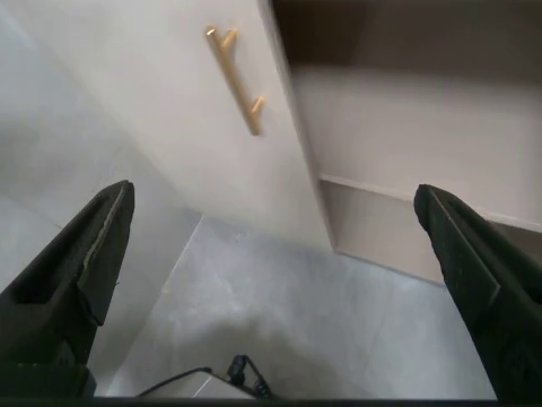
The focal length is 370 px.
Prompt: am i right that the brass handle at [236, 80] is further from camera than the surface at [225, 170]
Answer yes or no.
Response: no

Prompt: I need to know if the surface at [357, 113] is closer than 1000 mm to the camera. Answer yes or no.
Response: yes

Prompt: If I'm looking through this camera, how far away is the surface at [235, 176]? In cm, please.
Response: Depth: 64.0 cm.

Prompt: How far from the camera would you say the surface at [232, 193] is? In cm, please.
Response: Somewhere near 72.4 cm.

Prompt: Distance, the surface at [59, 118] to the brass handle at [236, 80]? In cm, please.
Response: approx 39.9 cm

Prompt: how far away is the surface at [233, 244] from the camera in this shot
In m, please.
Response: It's 1.002 m away.

